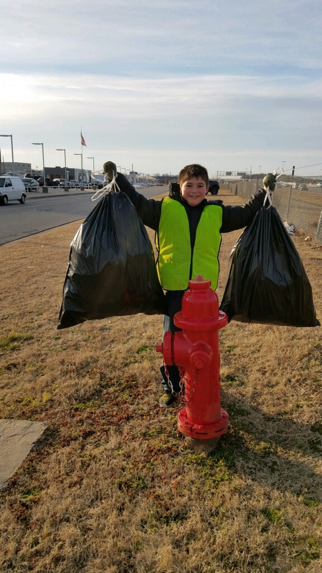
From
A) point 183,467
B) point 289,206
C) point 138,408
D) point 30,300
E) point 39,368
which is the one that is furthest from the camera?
point 289,206

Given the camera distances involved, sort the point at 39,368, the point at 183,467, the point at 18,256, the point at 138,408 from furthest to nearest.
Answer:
the point at 18,256
the point at 39,368
the point at 138,408
the point at 183,467

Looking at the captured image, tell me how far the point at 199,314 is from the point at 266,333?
1.92m

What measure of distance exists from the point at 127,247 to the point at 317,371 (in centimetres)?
168

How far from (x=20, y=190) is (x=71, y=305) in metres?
22.3

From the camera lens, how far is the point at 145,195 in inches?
1571

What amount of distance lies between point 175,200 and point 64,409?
145 centimetres

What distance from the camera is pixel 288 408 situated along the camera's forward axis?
249cm

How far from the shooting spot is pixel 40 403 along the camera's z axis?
2.59 m

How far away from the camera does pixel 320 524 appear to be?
1.68 metres

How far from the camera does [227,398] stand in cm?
263

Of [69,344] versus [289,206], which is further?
[289,206]

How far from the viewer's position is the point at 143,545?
5.22 feet

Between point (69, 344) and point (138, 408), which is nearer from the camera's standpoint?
point (138, 408)

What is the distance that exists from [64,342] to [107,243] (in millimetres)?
1633

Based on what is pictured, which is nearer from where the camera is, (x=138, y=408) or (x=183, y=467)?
(x=183, y=467)

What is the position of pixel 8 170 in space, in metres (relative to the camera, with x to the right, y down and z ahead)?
(-28.60, -21.78, 75.88)

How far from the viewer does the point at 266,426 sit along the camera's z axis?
2.34 m

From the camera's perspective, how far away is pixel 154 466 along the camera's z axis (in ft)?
6.68

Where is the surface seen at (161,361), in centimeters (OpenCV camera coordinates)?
(1, 57, 310)

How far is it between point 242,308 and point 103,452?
113 cm

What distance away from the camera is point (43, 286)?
536 centimetres

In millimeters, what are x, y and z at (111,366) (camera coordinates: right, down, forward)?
(-376, 606, 3072)
